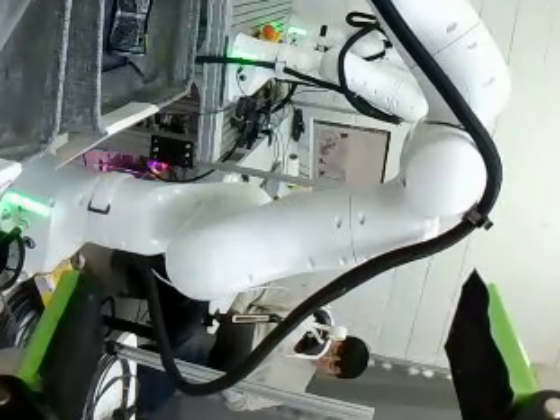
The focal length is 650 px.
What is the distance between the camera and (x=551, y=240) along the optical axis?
9.613 ft

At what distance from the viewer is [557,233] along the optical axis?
291.1 cm

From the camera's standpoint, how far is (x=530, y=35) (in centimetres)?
263.4

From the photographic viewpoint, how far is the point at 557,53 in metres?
2.628

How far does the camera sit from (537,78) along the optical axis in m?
2.692

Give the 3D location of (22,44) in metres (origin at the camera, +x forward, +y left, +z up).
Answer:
(0.589, 0.253, 0.161)

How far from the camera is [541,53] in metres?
2.650

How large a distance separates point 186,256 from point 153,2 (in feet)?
1.197

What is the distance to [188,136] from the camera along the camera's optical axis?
80.20 inches

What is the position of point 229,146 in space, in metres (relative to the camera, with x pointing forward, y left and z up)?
(2.192, 0.171, 0.213)

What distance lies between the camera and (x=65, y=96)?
66.3 cm

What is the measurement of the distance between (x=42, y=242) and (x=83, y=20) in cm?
36.9

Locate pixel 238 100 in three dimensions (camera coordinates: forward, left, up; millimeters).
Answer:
(2125, 136, 363)

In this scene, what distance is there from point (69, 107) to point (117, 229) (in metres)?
0.253

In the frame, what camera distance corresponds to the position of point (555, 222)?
9.499ft

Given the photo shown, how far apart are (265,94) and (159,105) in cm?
146.1
